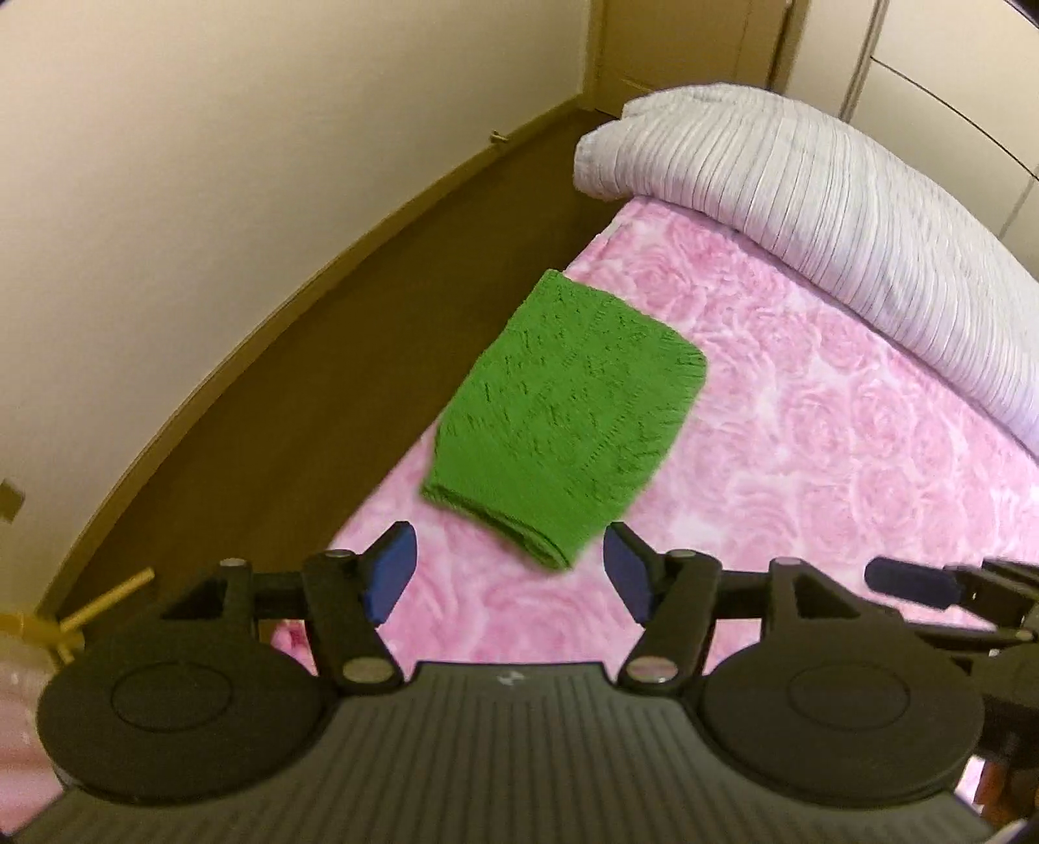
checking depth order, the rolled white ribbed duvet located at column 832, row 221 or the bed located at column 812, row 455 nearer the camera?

the bed

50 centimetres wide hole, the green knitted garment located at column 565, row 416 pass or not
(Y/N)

Y

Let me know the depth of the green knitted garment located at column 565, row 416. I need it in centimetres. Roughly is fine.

43 centimetres

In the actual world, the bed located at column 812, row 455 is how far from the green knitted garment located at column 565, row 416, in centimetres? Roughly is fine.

31 centimetres

